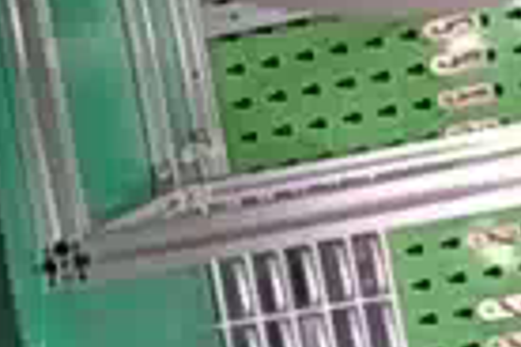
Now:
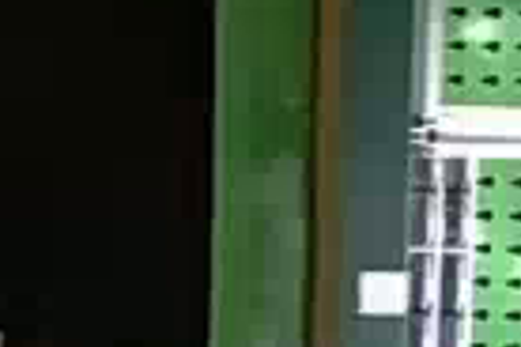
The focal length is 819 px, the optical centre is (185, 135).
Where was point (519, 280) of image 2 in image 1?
[467, 310]
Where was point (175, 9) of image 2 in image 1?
hidden
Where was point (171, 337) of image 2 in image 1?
out of view
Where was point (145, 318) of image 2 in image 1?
out of view
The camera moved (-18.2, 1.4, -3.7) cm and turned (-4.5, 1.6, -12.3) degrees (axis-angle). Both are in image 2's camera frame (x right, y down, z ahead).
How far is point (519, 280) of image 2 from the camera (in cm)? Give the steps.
Same point in image 1: (467, 310)
Lens distortion: small
With the camera's turn undone = (467, 310) rotated by (4.5, -1.6, 12.3) degrees = (402, 295)
Disparity in x = 402 − 519 = -117 px
Pixels from centre = 402 − 185 = 217 px
Depth = (focal length × move right − pixels from centre × move ahead) ÷ disparity = (819 × (-18.2) − 217 × (-3.7)) ÷ (-117) = (-14905.8 − (-802.9)) ÷ (-117) = -14102.9 ÷ (-117) = 120.5 cm
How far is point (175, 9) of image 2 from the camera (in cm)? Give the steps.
Same point in image 1: hidden, so can't triangulate
Estimated depth ≈ 126.4 cm
